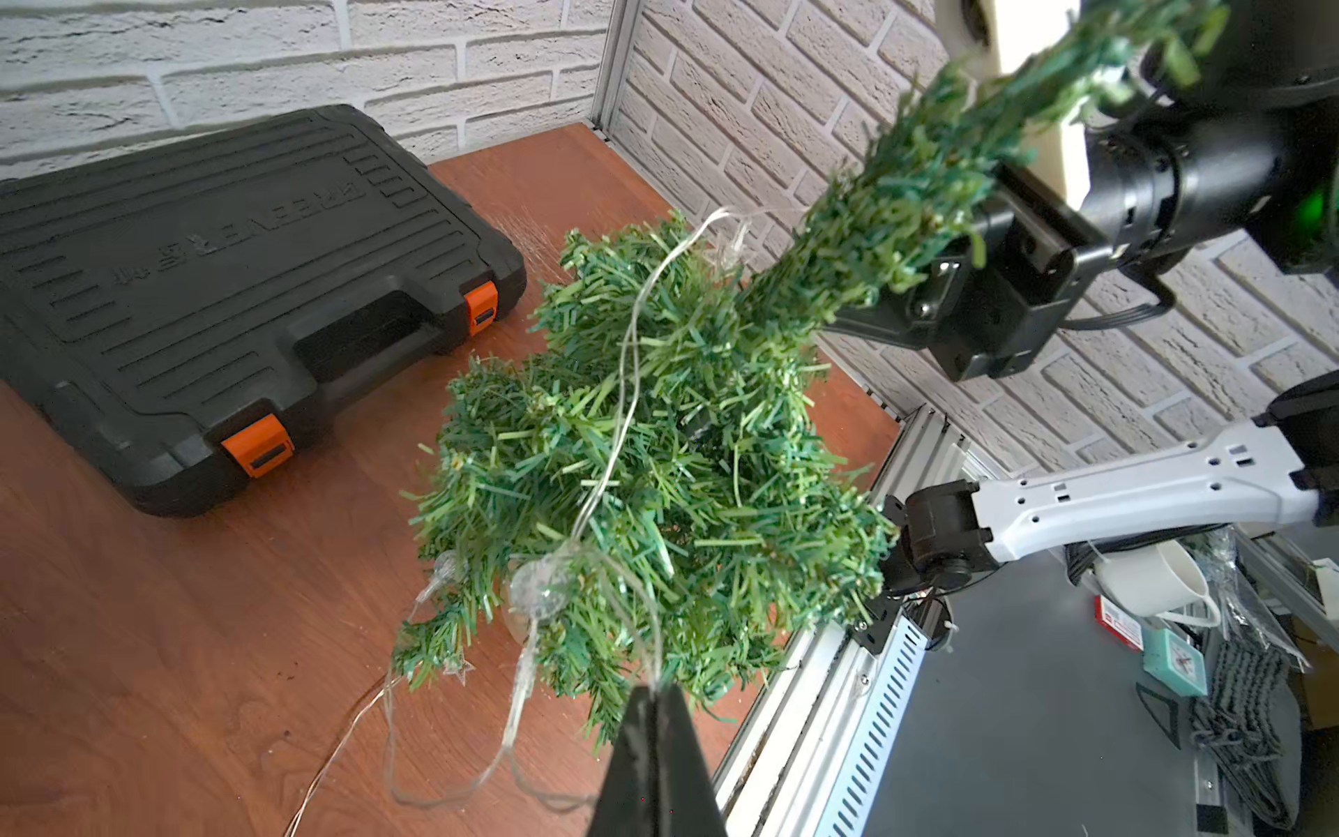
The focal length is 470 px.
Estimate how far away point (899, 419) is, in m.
0.74
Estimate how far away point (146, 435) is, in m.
0.31
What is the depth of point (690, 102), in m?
0.74
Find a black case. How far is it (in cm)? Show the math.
Position in the image: (230, 274)
Endpoints: (150, 149), (331, 418)
Size in pixels = sqrt((331 - 150)^2 + (418 - 149)^2) = 324 px
Physical size ≈ 28.6 cm
Distance = focal length * physical size / size in pixels = 470 * 28.6 / 324 = 41.5 cm
